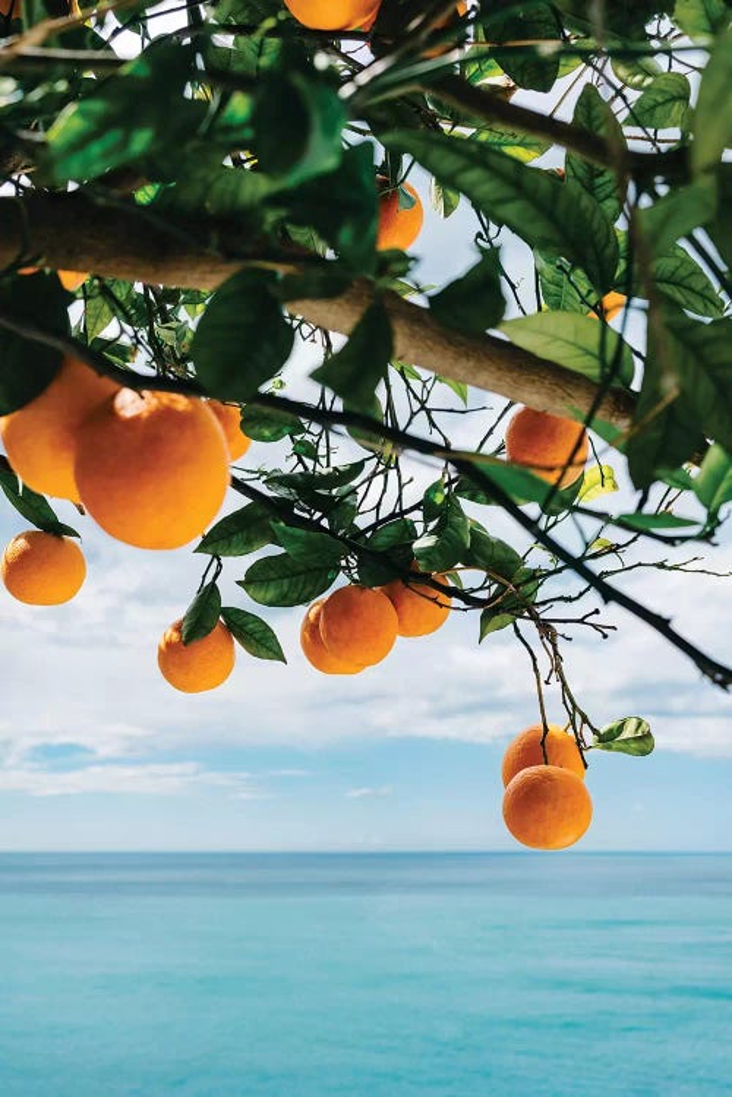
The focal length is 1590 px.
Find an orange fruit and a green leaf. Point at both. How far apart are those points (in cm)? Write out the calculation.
Orange fruit: pixel (152, 467), depth ≈ 71.7 cm
Green leaf: pixel (520, 201), depth ≈ 69.8 cm
Offset in the image plane ≈ 20.1 cm
Depth offset = 71.7 − 69.8 = 1.9 cm
Total distance = √(offset in the image plane² + depth offset²) = √(20.1² + 1.9²) = 20.2 cm
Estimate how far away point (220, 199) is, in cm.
65.2
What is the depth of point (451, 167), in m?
0.669
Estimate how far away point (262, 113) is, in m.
0.555
